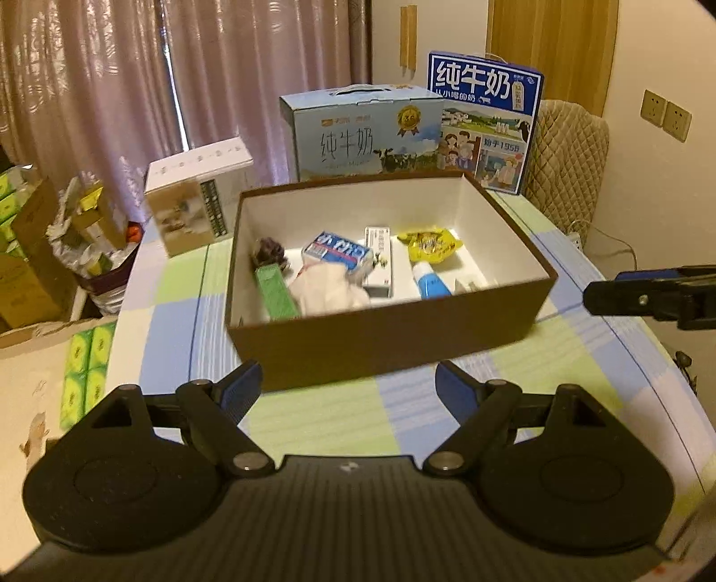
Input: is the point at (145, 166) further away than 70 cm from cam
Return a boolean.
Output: true
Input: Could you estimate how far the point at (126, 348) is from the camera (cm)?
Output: 39.1
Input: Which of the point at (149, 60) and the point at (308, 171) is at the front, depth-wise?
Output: point at (308, 171)
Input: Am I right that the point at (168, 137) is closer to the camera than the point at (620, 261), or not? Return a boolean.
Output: false
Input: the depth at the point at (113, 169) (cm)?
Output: 120.9
